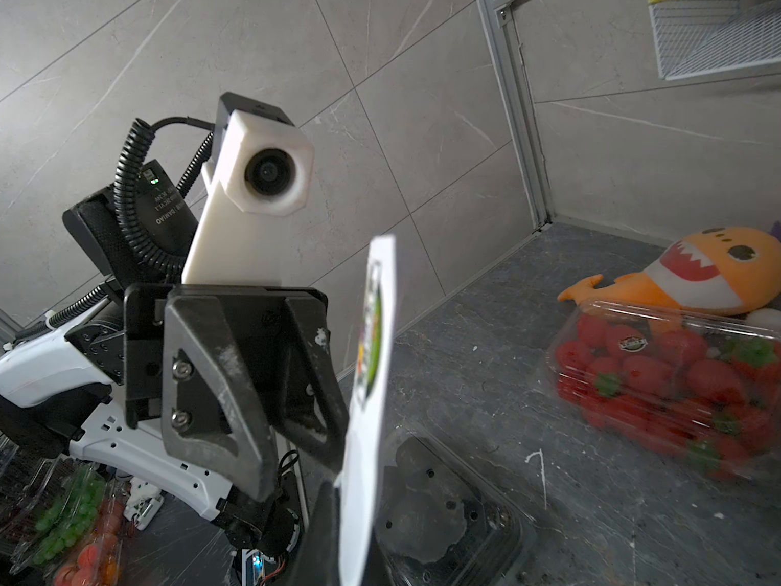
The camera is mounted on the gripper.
Before grasping the strawberry box located at column 675, row 379, should you move the gripper right? Yes or no?
yes
What's the approach-axis offset to the strawberry box located at column 675, row 379 from the fingertips? Say it as you would aloud.
twenty-three centimetres
